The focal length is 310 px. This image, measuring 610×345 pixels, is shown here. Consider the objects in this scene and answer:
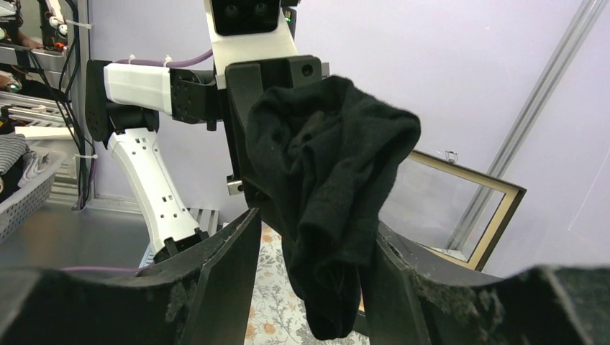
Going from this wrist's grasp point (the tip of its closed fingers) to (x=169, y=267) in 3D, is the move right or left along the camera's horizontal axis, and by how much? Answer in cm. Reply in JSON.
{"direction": "left", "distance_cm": 3.5}

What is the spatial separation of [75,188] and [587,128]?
1146 mm

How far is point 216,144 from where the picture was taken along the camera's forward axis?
0.720 meters

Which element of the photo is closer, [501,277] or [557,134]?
[557,134]

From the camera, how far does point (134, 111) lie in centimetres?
46.6

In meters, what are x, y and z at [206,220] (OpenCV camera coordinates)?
(-0.246, 0.107, 0.754)

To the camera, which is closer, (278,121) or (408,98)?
(278,121)

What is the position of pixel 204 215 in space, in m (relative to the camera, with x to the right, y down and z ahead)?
(-0.255, 0.097, 0.768)

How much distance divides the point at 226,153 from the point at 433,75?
0.518 metres

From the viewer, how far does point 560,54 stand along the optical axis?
72.4 centimetres

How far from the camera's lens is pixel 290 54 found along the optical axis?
0.697 ft

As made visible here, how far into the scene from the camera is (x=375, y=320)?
0.103 meters

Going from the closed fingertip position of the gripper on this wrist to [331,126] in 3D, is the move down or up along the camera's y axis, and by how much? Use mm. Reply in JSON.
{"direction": "up", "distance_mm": 37}

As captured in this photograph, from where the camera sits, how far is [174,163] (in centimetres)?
72.5

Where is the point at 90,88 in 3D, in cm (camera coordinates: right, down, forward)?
(-32.1, -13.0, 45.4)

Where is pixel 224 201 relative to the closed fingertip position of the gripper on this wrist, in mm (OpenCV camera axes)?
(-211, 47, 642)

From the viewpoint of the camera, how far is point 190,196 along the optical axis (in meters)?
0.771

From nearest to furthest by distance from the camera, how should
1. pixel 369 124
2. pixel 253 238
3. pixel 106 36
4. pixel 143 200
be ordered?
1. pixel 369 124
2. pixel 253 238
3. pixel 143 200
4. pixel 106 36

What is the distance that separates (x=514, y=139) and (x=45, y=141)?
1281mm

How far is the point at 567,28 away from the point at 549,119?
8.25 inches

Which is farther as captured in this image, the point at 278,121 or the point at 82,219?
the point at 82,219

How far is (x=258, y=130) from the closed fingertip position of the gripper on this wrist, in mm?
45

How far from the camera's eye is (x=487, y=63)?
0.728 m

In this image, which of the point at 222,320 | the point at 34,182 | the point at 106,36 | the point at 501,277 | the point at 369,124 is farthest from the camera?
the point at 501,277

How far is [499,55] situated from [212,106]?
0.717 metres

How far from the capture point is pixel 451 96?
75.1cm

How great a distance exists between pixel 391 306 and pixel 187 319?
0.052 meters
